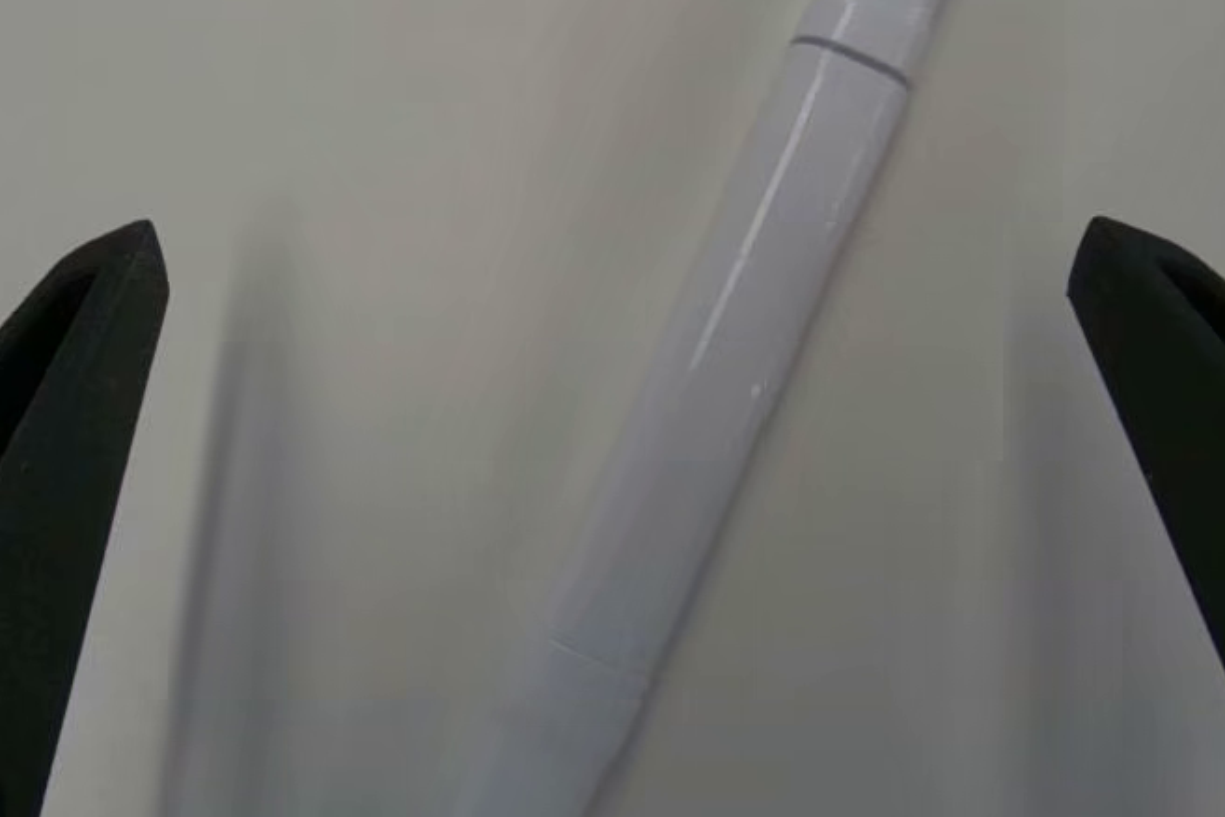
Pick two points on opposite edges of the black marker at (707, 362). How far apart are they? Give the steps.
Real size: about 1.6 cm
Edge pixels: (660, 342), (780, 394)
Size in the image = sqrt((780 - 660)^2 + (394 - 342)^2) = 131 px
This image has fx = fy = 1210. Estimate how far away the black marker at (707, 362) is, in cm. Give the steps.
Depth = focal length * real size / size in the image = 1210 * 1.6 / 131 = 14.8 cm
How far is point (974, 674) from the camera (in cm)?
15.4
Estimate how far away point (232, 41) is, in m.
0.16
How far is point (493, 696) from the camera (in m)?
0.16
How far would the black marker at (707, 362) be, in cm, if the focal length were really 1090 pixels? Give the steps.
Depth = focal length * real size / size in the image = 1090 * 1.6 / 131 = 13.3 cm
